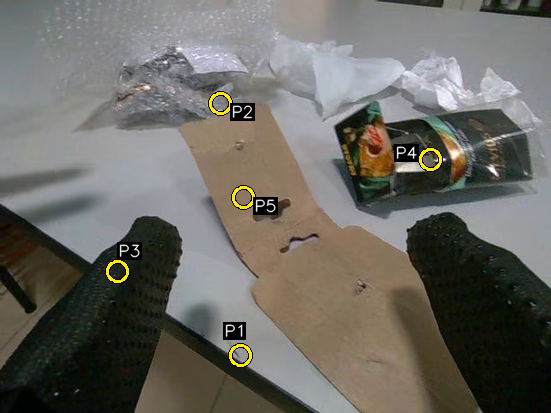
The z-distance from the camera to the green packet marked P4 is 0.166m.
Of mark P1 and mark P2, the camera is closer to mark P1.
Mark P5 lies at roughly 0.158m from the camera.
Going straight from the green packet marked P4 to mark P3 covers 0.150m.
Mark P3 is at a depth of 0.066m.
